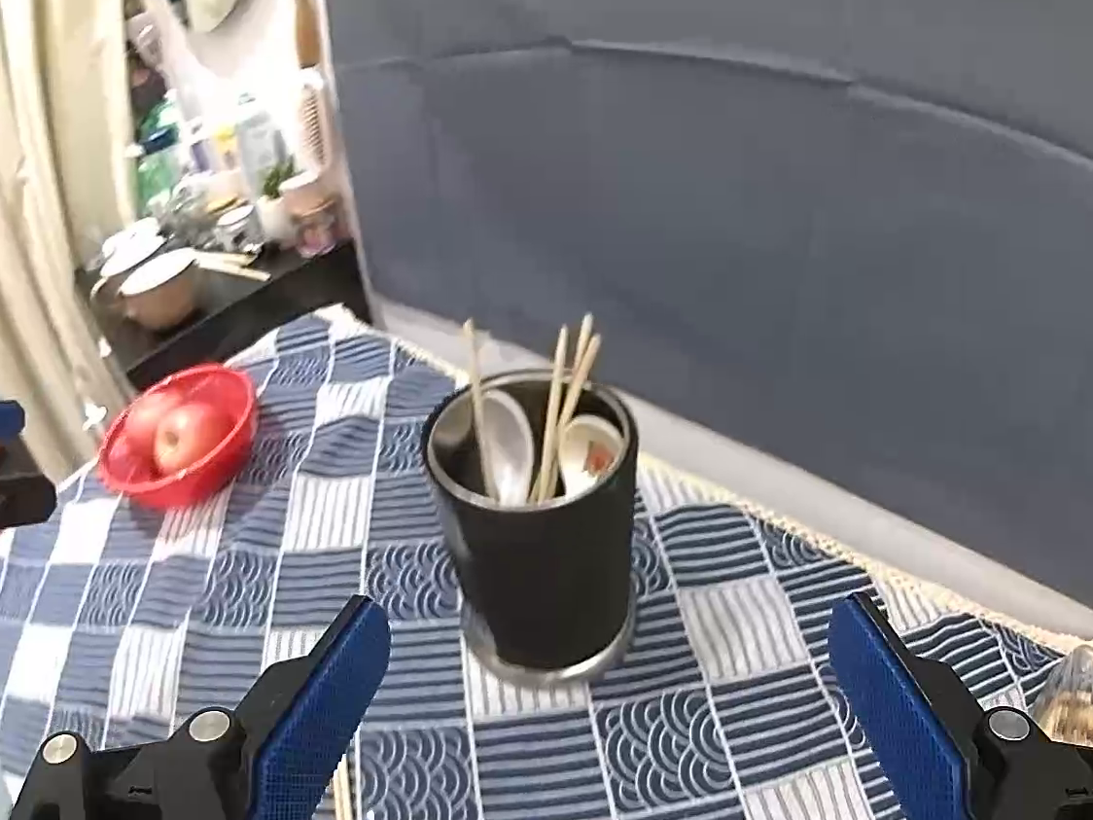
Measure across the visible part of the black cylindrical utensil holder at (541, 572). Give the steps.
True size ≈ 9.3 cm
Edges: (447, 539), (631, 532)
Size in the image = √((631 - 447)² + (539 - 532)²) = 184 px
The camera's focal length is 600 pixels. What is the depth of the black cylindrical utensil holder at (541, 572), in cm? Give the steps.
Distance = focal length · true size / size in the image = 600 · 9.3 / 184 = 30.3 cm
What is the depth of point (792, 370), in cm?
43.3
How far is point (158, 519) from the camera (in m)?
0.438
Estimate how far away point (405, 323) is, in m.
0.738
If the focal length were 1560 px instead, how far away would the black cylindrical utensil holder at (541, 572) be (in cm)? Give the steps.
Distance = focal length · true size / size in the image = 1560 · 9.3 / 184 = 78.8 cm
